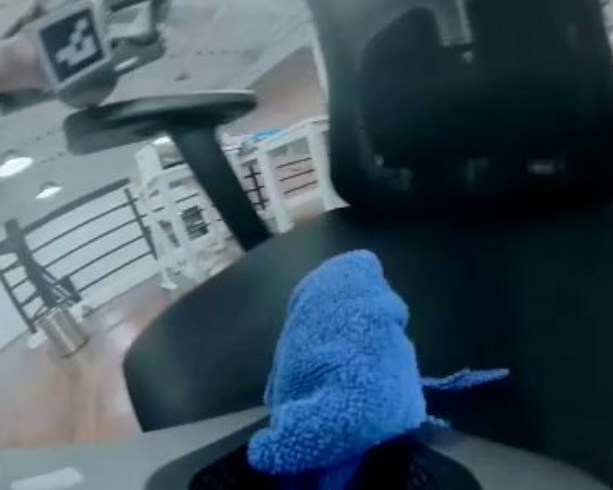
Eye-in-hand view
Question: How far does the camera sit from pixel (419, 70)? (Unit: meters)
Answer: 0.314 meters, roughly.

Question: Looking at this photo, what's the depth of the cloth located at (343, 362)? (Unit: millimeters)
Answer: Estimated at 73 millimeters.

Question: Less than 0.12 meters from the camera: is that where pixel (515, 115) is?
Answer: Nope.

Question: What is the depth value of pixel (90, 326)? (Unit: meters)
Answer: 1.529 meters from the camera.

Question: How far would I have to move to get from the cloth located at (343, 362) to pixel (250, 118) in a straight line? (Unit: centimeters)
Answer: approx 570.3 centimeters

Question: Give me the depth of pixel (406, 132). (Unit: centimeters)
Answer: Depth: 36.1 centimeters.

